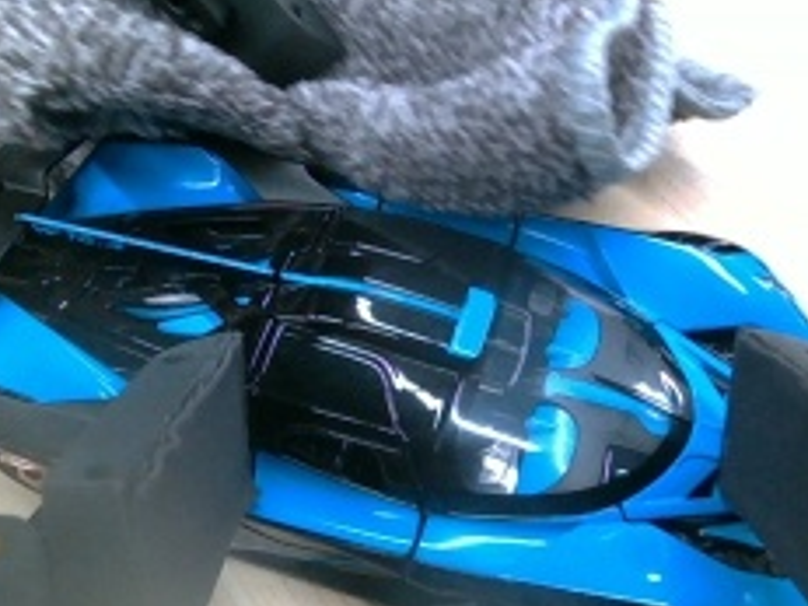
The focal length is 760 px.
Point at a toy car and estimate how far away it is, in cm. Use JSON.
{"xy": [487, 373], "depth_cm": 10.3}
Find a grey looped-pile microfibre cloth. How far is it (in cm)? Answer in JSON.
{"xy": [498, 103], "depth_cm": 11.5}
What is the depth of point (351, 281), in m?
0.108
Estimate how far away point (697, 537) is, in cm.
9.9
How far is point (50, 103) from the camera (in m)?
0.129
